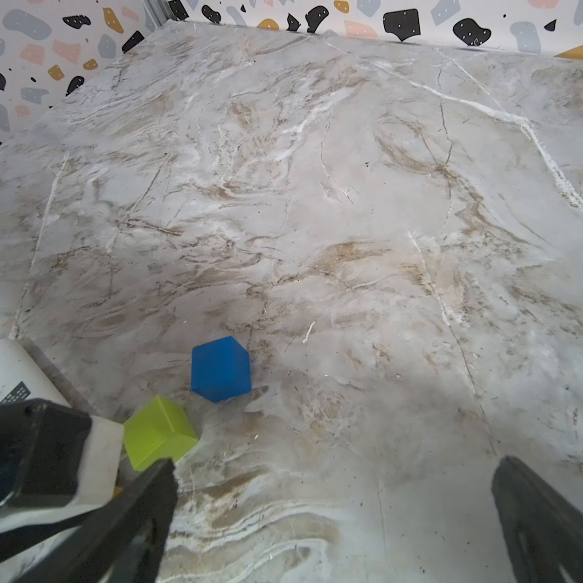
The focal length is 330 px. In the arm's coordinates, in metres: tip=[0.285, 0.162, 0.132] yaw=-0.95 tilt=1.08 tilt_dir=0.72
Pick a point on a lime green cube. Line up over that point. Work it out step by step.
Lime green cube: at (161, 436)
Going straight down, the gripper lands at: (369, 501)
Offset right in the image ≈ -0.124 m
Offset up in the image ≈ 0.032 m
Image right, in the arm's axes = (cos(yaw), sin(yaw)) = (cos(-0.95), sin(-0.95)) = (0.582, -0.813)
Image up, in the arm's axes = (-sin(yaw), cos(yaw)) = (0.813, 0.582)
Move = offset right × image right + offset up × image up = -0.124 × (0.582, -0.813) + 0.032 × (0.813, 0.582) = (-0.046, 0.119) m
Target = tip + move = (0.285, 0.162) + (-0.046, 0.119) = (0.239, 0.281) m
Length of the move = √((-0.046)² + 0.119²) = 0.128 m
Already lined up (within 0.02 m)? 0.128 ≥ 0.02, so no
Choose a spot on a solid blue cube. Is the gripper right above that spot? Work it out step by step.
Solid blue cube: at (219, 359)
Going straight down, the gripper lands at: (369, 501)
Offset right in the image ≈ -0.094 m
Offset up in the image ≈ 0.077 m
Image right, in the arm's axes = (cos(yaw), sin(yaw)) = (cos(-0.95), sin(-0.95)) = (0.582, -0.813)
Image up, in the arm's axes = (-sin(yaw), cos(yaw)) = (0.813, 0.582)
Move = offset right × image right + offset up × image up = -0.094 × (0.582, -0.813) + 0.077 × (0.813, 0.582) = (0.008, 0.121) m
Target = tip + move = (0.285, 0.162) + (0.008, 0.121) = (0.293, 0.283) m
Length of the move = √(0.008² + 0.121²) = 0.121 m
Lined up (within 0.02 m)? 0.121 ≥ 0.02, so no
